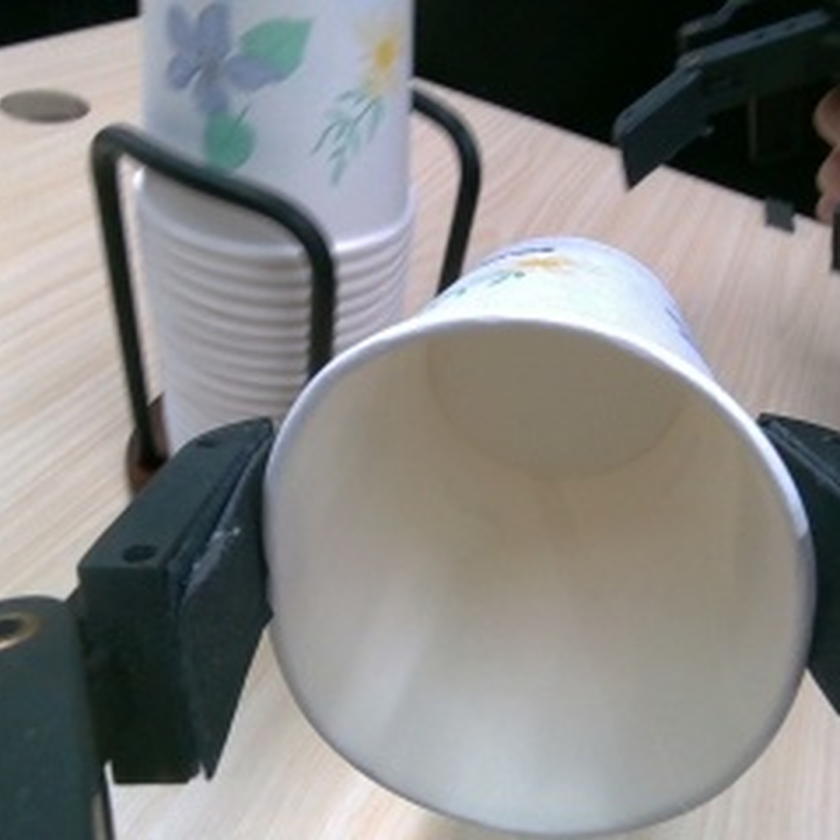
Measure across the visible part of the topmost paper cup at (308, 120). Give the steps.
True span: about 5.9 cm
Edge pixels: (145, 120), (407, 120)
Span in pixels = 407 - 145 = 262 px
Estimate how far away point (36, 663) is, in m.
0.06
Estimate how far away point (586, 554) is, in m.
0.13
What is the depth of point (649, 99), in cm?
25.7
